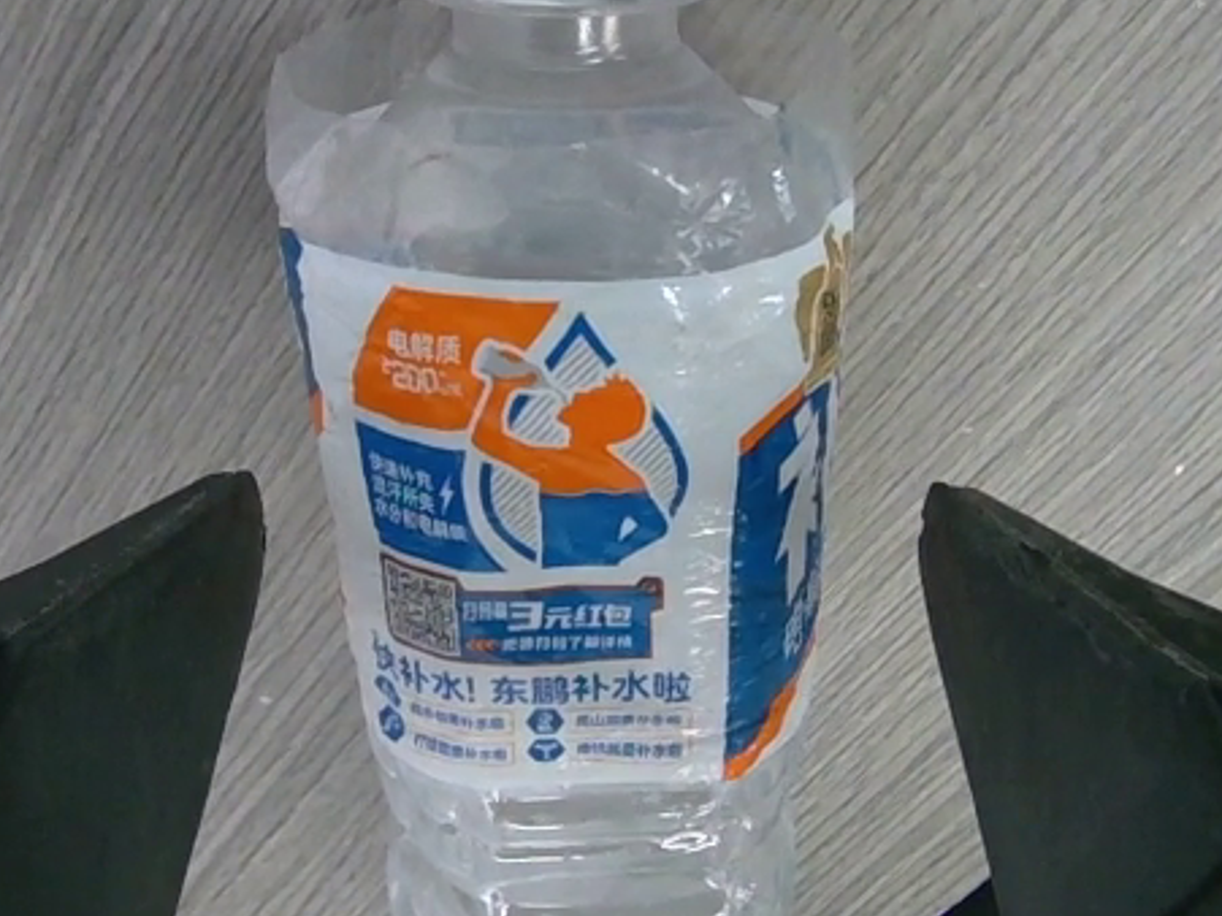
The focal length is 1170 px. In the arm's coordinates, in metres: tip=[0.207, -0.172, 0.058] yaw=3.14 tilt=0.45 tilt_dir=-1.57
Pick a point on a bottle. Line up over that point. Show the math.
Bottle: at (570, 210)
Spot straight below the gripper: (582, 494)
Error right in the picture ≈ 0.000 m
Error up in the picture ≈ 0.043 m
Picture right, in the arm's axes = (cos(yaw), sin(yaw)) = (cos(3.14), sin(3.14)) = (-1.000, 0.002)
Picture up, in the arm's axes = (-sin(yaw), cos(yaw)) = (-0.002, -1.000)
Move = error right × picture right + error up × picture up = 0.000 × (-1.000, 0.002) + 0.043 × (-0.002, -1.000) = (0.000, -0.043) m
Target = tip + move = (0.207, -0.172) + (0.000, -0.043) = (0.207, -0.215) m
Distance to move = √(0.000² + (-0.043)²) = 0.043 m
Lined up before moving (within 0.02 m)? 0.043 ≥ 0.02, so no
